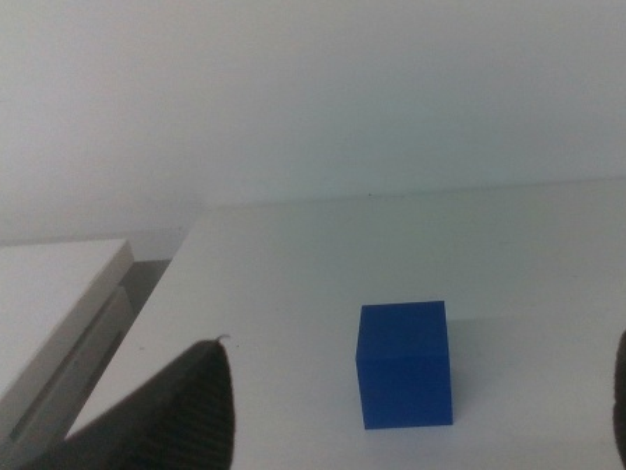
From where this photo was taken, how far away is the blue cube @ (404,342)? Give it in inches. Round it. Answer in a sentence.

The blue cube @ (404,342) is at a depth of 14 inches.

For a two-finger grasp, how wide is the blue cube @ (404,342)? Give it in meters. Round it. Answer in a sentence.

The width across the blue cube @ (404,342) works out to 0.05 meters.

